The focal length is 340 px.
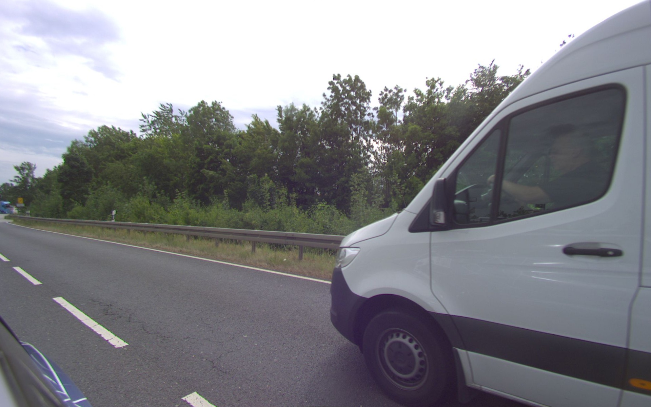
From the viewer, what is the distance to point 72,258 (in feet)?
32.9

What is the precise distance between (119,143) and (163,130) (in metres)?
10.3

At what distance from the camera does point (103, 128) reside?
44947 mm

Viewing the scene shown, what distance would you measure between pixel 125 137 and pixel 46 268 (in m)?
41.7

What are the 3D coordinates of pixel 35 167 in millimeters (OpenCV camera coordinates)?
(-58431, -6995, 69402)

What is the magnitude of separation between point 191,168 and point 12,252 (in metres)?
15.6

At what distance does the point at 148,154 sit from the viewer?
99.2 ft

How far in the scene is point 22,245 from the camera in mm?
14403

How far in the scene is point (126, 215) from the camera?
22429 millimetres

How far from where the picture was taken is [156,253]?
35.0 ft

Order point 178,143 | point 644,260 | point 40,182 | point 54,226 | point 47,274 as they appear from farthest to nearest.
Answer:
point 40,182
point 178,143
point 54,226
point 47,274
point 644,260

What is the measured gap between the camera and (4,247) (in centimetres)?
1370

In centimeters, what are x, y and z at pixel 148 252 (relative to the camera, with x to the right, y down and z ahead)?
(-555, 158, 1090)

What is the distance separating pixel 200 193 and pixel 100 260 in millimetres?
17658

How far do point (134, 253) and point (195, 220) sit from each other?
208 inches

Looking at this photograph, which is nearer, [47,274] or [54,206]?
[47,274]

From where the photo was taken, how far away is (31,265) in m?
8.70

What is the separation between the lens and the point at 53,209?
34.0m

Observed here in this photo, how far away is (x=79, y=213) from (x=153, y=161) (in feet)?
23.6

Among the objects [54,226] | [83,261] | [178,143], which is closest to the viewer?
[83,261]

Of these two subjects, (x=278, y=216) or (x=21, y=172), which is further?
(x=21, y=172)

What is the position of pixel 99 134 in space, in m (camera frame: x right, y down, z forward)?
(-28.39, -8.46, 43.42)

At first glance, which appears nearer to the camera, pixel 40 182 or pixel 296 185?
pixel 296 185
